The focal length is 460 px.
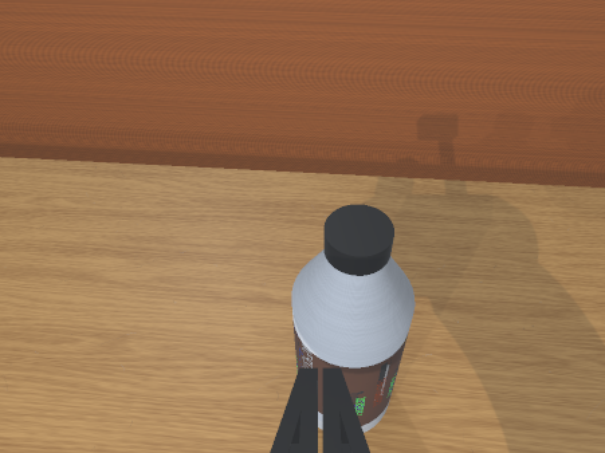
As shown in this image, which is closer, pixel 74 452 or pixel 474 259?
pixel 74 452

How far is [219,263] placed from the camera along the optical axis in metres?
0.40

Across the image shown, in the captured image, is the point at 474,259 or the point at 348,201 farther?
the point at 348,201

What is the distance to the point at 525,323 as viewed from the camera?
34.7 cm

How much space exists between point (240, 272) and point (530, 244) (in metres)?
0.25

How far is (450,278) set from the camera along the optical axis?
14.86 inches

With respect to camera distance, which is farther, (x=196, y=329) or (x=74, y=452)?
(x=196, y=329)

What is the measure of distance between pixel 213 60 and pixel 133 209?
356 millimetres

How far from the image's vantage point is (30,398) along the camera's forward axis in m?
0.32

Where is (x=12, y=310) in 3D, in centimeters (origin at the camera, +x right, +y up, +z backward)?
(-22.5, -6.5, -37.0)

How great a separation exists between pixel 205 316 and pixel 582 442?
0.27 m

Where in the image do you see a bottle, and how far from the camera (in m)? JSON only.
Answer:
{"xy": [354, 310], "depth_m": 0.206}

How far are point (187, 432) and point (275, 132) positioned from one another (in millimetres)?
572

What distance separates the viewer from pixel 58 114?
816 millimetres

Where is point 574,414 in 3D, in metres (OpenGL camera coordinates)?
(0.179, -0.124, -0.301)

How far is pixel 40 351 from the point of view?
34.5 centimetres

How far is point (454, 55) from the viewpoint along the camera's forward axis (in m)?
0.66

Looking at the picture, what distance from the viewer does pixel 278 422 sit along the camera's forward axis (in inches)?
12.01
